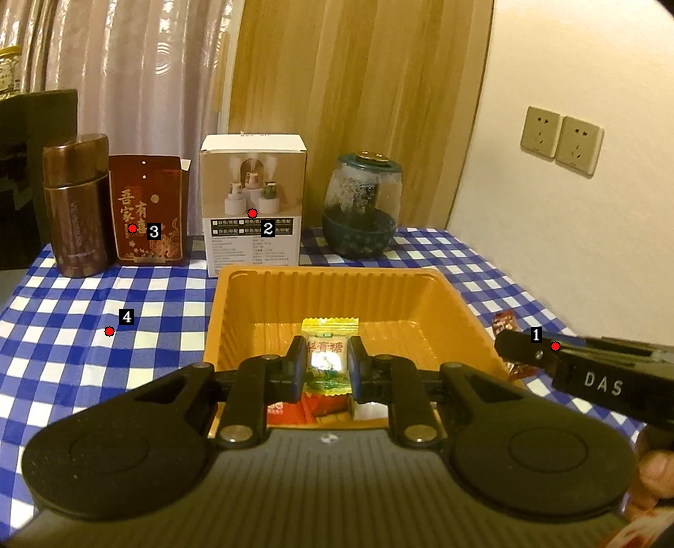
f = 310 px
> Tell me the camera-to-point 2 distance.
39.9 centimetres
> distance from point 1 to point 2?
36.5 centimetres
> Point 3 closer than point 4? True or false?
false
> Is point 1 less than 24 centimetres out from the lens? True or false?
true
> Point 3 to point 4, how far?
16.0 centimetres
